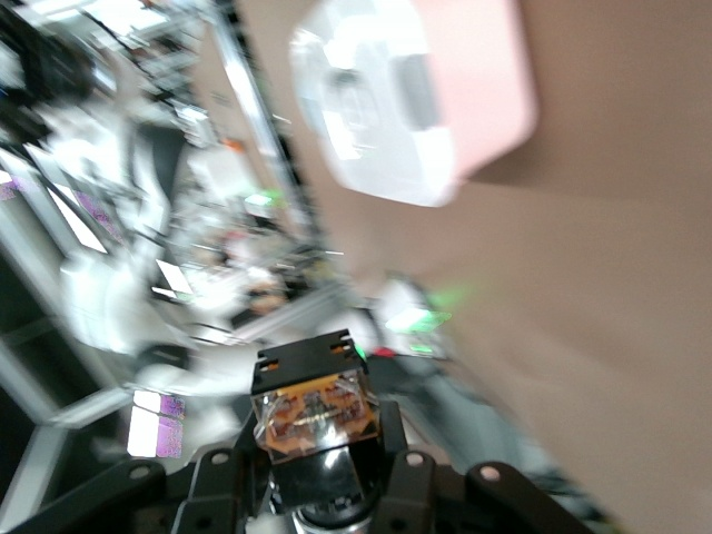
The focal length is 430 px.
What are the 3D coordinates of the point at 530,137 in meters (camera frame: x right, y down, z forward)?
(0.198, -0.152, 0.495)

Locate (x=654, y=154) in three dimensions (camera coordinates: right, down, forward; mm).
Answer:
(258, -100, 372)

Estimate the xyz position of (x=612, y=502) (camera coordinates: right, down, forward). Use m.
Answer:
(0.398, 0.367, 0.669)

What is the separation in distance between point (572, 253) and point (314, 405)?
0.469 meters

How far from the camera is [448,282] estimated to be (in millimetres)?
871

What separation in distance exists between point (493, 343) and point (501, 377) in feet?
0.281

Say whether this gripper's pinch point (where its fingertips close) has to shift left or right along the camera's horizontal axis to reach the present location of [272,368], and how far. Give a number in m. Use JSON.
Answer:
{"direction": "left", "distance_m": 0.019}

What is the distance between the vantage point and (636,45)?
347mm

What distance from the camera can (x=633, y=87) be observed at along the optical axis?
0.364m

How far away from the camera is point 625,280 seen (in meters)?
0.459

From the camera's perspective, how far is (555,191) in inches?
19.55

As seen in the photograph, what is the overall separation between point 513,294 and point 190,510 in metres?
0.645

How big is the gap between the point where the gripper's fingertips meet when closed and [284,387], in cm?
3.8

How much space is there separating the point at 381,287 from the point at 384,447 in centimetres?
120.0

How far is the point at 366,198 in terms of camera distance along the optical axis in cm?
110.3

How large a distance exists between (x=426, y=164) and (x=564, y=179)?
163 millimetres

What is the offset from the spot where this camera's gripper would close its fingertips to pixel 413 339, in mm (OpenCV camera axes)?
(144, 114, 888)

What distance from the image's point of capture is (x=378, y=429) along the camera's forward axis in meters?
0.139

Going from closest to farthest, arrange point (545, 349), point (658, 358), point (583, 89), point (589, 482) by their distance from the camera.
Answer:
point (583, 89) → point (658, 358) → point (545, 349) → point (589, 482)

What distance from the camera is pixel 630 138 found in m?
0.386

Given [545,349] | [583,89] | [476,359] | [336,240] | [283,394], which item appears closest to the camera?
[283,394]

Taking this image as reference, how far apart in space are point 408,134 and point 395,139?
3.5cm

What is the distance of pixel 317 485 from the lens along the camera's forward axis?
5.34 inches

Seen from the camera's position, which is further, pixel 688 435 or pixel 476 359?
pixel 476 359

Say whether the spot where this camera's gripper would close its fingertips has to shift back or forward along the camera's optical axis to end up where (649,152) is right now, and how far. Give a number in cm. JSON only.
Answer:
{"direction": "forward", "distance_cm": 21.2}

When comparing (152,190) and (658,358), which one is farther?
(658,358)

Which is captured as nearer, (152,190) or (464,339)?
(152,190)
